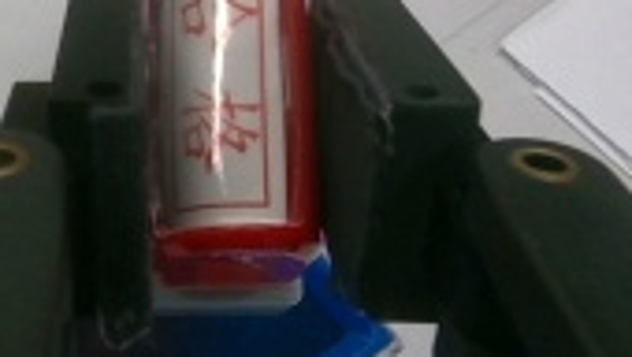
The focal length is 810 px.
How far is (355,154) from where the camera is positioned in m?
0.094

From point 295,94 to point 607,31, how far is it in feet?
0.658

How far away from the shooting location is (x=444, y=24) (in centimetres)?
27.3

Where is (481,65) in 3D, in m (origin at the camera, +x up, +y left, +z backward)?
(0.036, -0.051, -0.268)

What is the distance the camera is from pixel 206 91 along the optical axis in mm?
102

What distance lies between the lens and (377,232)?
0.297 feet

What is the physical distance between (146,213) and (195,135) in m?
0.017

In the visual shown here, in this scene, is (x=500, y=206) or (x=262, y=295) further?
(x=262, y=295)

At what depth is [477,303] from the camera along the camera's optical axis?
3.29 inches

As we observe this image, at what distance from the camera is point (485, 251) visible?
0.261 ft

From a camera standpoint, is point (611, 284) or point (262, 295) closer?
point (611, 284)

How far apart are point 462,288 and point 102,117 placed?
4.0cm

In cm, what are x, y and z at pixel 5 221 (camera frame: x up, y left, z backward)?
(-0.4, 2.7, -6.7)

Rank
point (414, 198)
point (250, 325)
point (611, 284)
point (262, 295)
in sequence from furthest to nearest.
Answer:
1. point (250, 325)
2. point (262, 295)
3. point (414, 198)
4. point (611, 284)

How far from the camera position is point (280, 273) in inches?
4.29

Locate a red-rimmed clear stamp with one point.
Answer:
(228, 94)

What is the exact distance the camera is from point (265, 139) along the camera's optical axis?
10.3 cm
